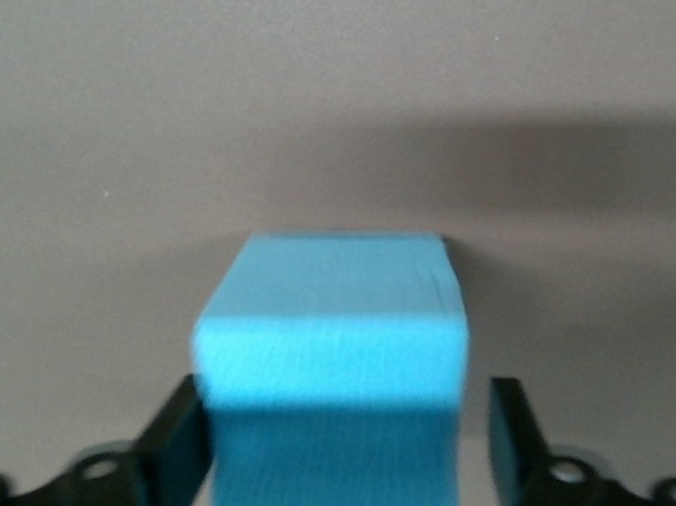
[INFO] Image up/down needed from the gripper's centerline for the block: Up.
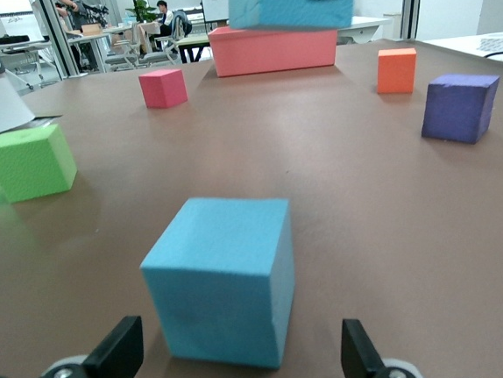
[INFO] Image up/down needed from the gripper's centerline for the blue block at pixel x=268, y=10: Up.
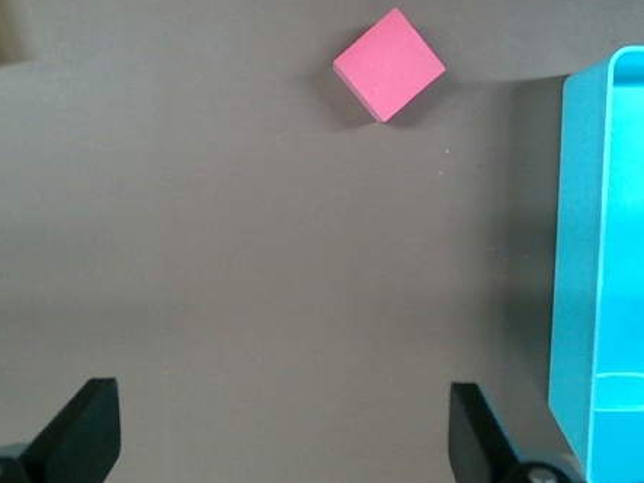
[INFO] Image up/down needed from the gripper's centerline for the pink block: Up.
